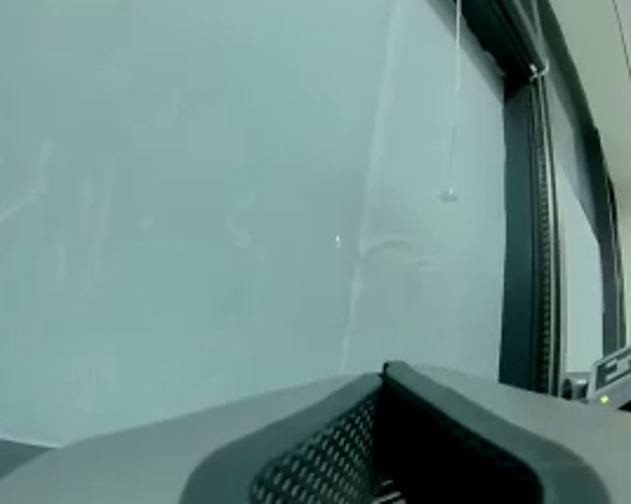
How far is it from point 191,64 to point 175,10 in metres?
0.04

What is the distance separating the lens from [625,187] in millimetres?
2516

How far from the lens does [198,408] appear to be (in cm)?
23.3

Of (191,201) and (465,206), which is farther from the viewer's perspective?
(465,206)

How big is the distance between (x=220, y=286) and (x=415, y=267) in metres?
0.24

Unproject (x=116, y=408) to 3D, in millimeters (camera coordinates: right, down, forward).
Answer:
(-119, 94, 200)

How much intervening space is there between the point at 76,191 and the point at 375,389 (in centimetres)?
19.3

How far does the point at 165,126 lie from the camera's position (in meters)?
0.23

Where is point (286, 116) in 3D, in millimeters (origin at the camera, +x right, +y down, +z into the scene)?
(-28, -115, 292)

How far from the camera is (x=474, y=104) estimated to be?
56.3 cm

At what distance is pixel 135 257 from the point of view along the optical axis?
21.4 cm

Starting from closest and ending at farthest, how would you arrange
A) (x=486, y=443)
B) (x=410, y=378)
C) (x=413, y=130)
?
(x=486, y=443) → (x=410, y=378) → (x=413, y=130)

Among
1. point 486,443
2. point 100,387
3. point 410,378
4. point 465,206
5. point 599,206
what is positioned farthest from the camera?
point 599,206

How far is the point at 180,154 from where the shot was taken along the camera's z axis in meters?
0.23

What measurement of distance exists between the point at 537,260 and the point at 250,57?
559 mm

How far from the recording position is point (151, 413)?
213mm

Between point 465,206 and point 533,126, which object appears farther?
point 533,126

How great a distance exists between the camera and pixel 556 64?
142.0 centimetres

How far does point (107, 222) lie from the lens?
203mm

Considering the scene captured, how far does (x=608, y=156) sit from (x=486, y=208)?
2.67 m

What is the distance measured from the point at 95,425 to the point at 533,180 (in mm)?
719

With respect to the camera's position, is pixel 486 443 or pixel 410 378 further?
pixel 410 378

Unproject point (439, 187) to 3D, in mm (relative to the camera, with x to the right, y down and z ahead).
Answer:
(167, -87, 456)
